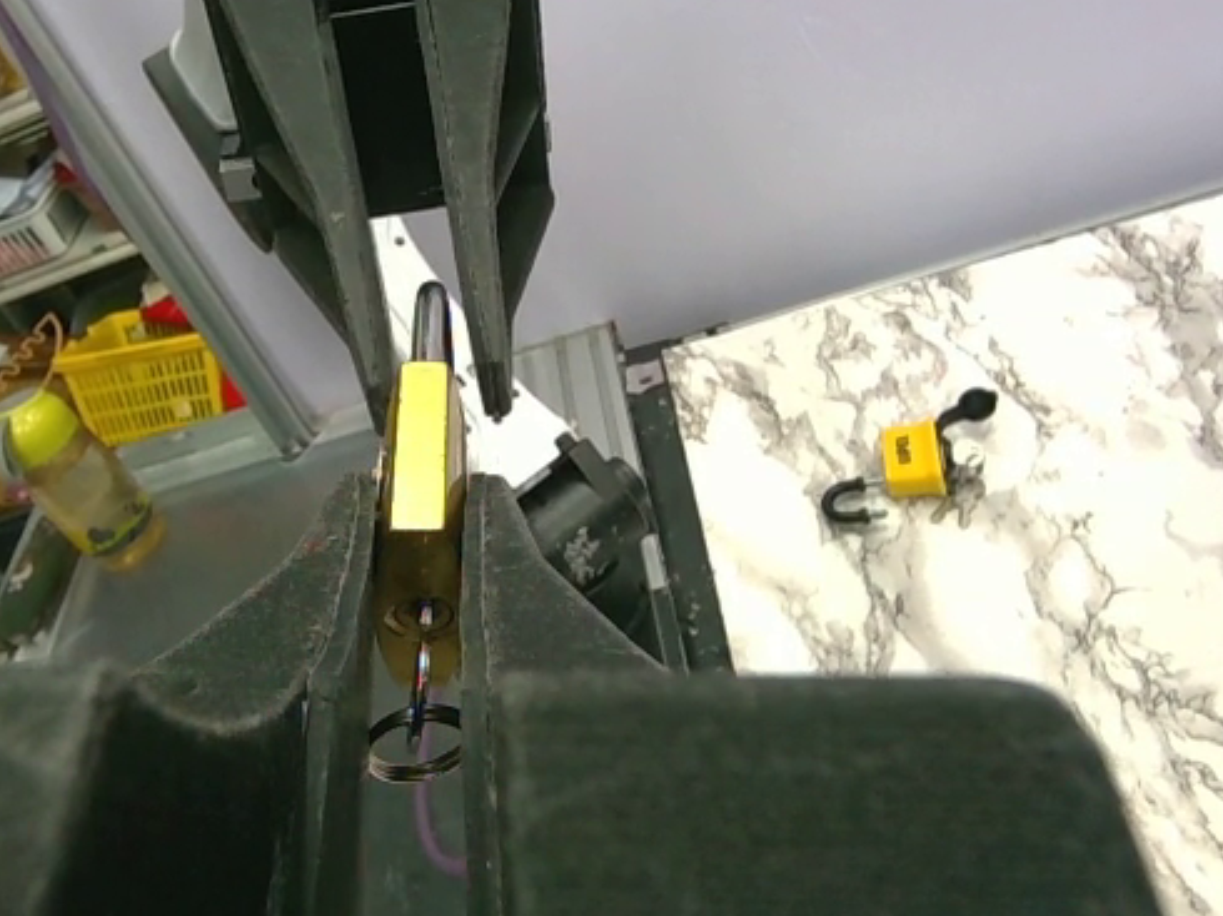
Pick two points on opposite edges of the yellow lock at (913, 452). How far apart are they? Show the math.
True size ~ 4.5 cm
Edges: (911, 424), (916, 494)
Size in the image = sqrt((916 - 911)**2 + (494 - 424)**2) = 70 px
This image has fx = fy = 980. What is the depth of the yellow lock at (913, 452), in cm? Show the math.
Distance from the camera = focal length * true size / size in the image = 980 * 4.5 / 70 = 63.0 cm
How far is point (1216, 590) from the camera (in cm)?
51.0
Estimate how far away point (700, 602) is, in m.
0.62
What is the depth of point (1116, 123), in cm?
73.0
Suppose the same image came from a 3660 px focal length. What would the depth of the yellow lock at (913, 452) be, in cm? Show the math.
Distance from the camera = focal length * true size / size in the image = 3660 * 4.5 / 70 = 235.3 cm
